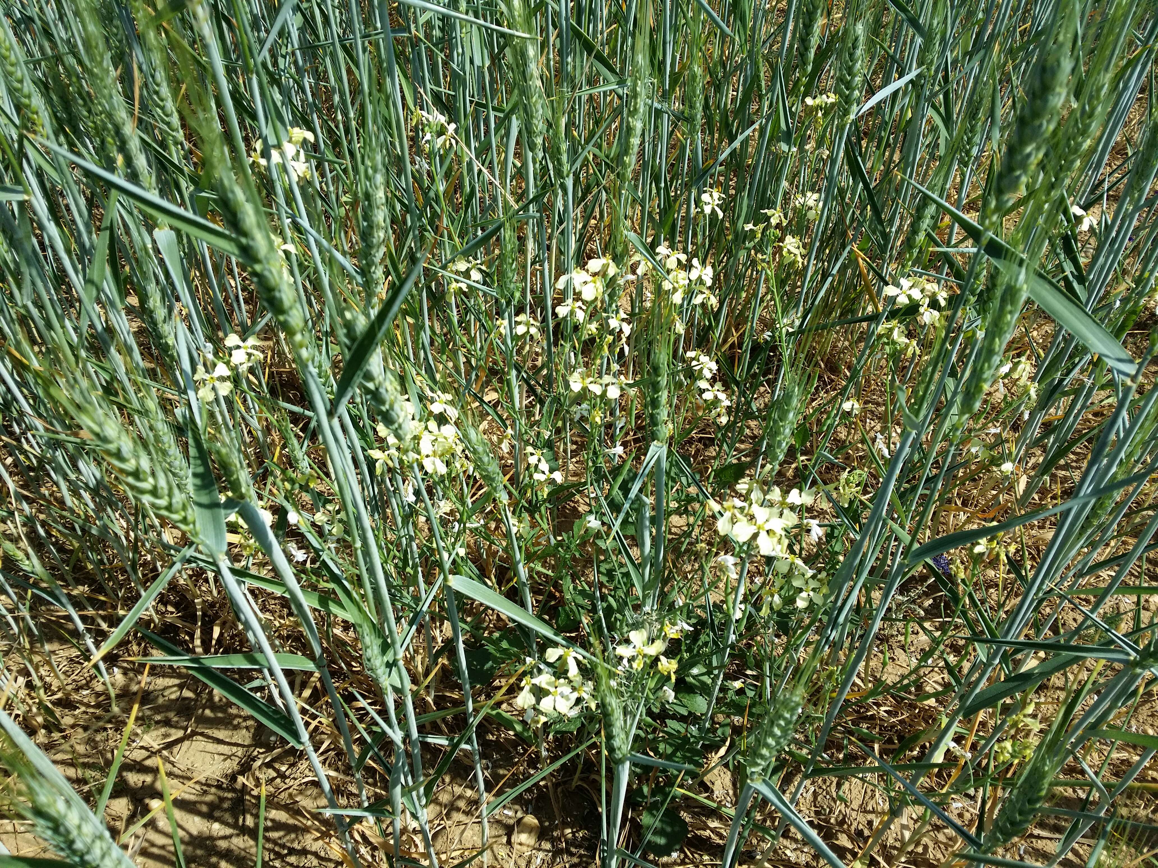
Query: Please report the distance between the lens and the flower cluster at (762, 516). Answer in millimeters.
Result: 558 millimeters
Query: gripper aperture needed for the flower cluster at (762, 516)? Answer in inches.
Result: 2.2 inches
